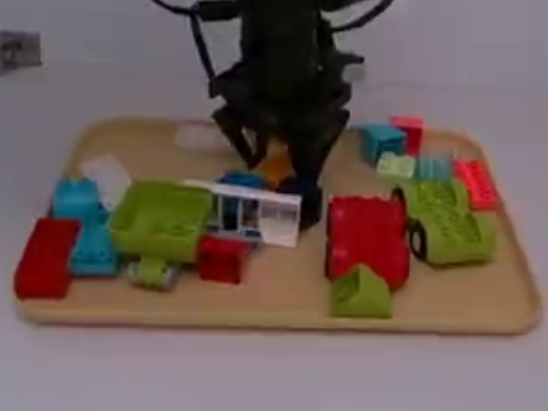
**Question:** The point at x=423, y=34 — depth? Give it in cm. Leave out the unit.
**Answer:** 79.1

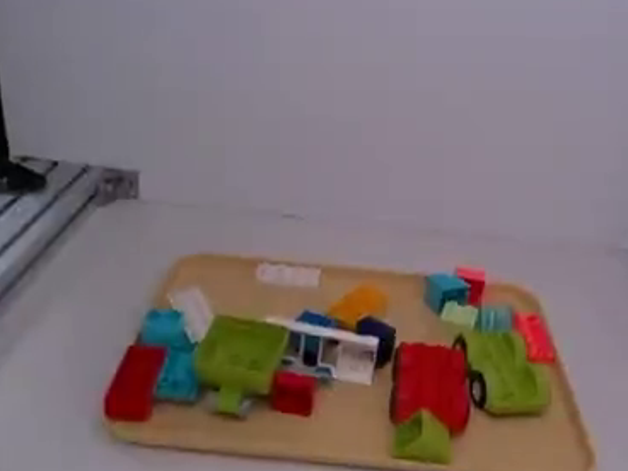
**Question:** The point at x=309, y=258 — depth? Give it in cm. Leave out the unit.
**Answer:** 74.8

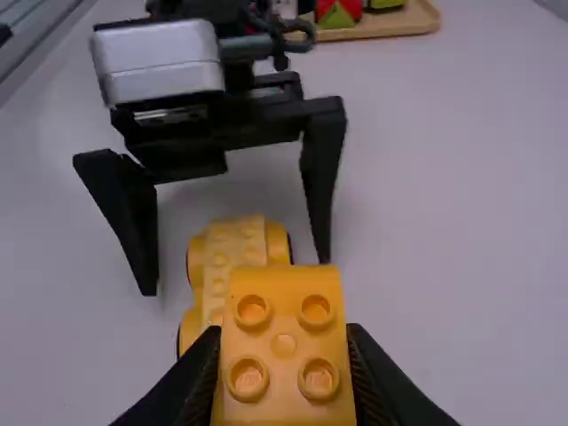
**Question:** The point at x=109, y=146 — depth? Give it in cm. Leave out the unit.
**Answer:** 31.3

